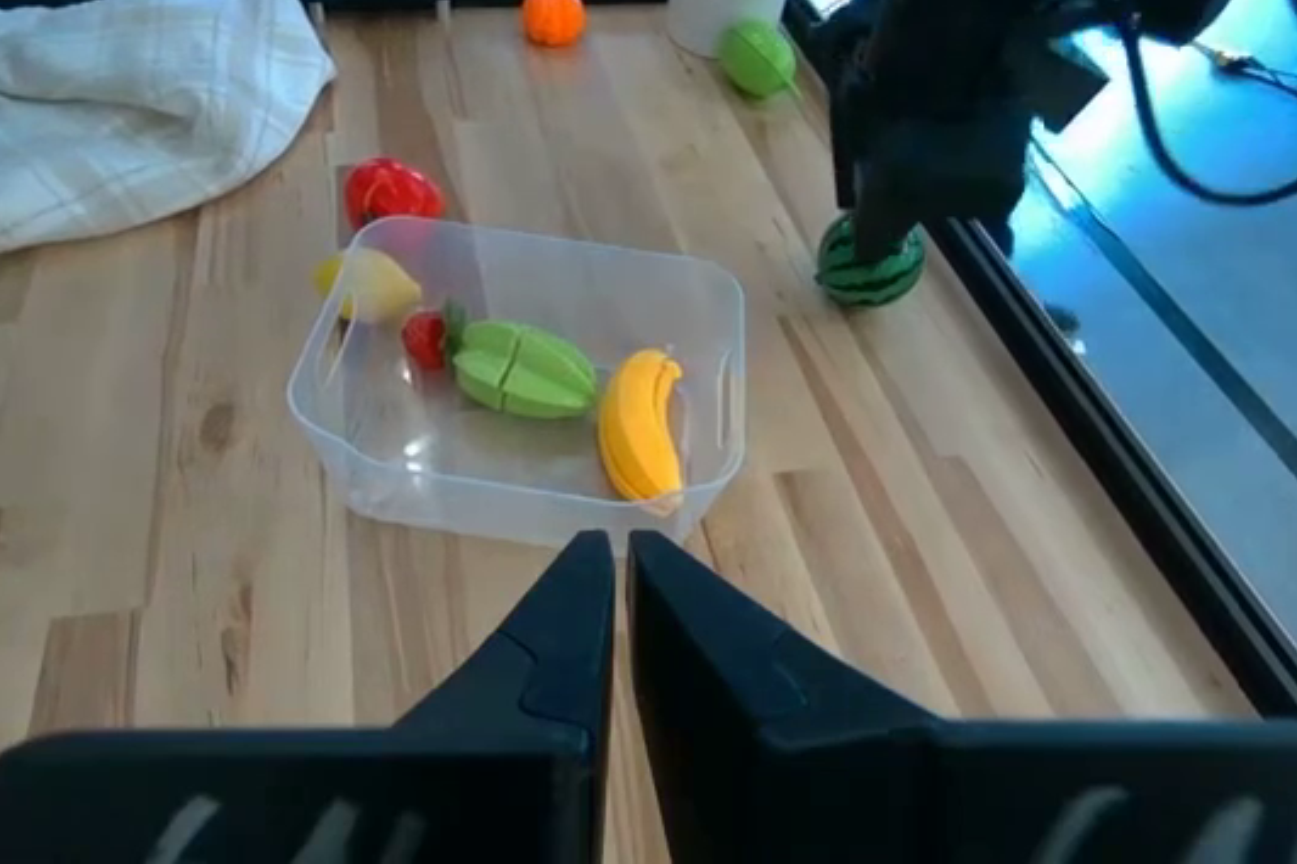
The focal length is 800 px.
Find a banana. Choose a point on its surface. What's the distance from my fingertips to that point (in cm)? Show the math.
Where the fingertips would meet: pixel (623, 565), depth ≈ 10.9 cm
Banana: pixel (641, 422), depth ≈ 40.1 cm
Ahead = object depth - fingertip depth = 40.1 - 10.9 = 29.2 cm
Right of the fingertips ≈ 3.7 cm
Down from the fingertips ≈ -2.2 cm
Total distance = √(ahead² + right² + down²) = √(29.2² + 3.7² + (-2.2)²) = 29.5 cm
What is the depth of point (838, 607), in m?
0.388
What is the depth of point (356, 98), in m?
0.615
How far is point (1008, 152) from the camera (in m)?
0.379
